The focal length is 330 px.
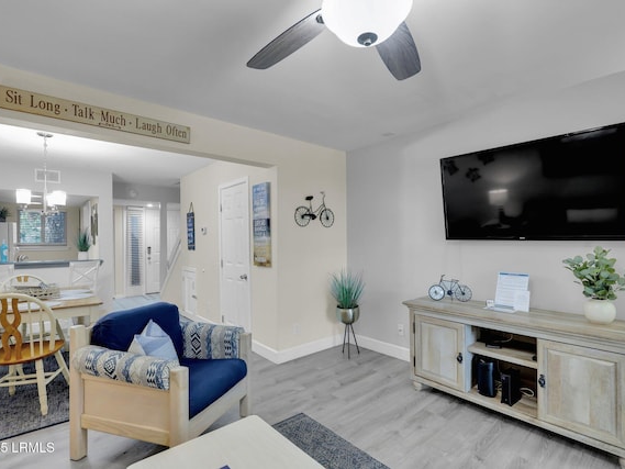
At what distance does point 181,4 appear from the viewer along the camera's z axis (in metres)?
1.56

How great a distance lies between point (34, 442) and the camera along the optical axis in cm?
223

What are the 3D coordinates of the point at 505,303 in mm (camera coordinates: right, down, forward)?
(1500, 536, 2547)

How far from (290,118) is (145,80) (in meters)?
1.18

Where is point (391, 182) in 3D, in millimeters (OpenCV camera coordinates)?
(875, -571, 3652)

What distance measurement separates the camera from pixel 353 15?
110 centimetres

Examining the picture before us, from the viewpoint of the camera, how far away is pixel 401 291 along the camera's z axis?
356cm

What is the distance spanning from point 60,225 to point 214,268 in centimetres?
441

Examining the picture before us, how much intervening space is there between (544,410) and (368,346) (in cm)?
198

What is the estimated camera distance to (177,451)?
143 centimetres

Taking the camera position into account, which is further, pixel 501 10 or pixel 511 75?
pixel 511 75

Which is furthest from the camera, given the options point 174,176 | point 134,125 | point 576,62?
point 174,176

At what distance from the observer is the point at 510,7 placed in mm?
1573

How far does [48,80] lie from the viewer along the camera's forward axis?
2.24 meters

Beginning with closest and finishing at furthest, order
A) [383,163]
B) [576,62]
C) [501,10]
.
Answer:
[501,10] < [576,62] < [383,163]

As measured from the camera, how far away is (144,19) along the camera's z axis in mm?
1661

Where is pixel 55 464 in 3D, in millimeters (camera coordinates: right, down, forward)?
(-1524, 1362, 1999)

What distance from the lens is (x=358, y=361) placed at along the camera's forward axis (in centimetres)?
350

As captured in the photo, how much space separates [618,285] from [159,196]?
23.6 ft

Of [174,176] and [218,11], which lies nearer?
[218,11]

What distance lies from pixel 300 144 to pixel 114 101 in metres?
1.85

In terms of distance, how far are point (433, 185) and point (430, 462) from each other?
7.60 feet

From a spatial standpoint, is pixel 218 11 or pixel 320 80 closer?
pixel 218 11
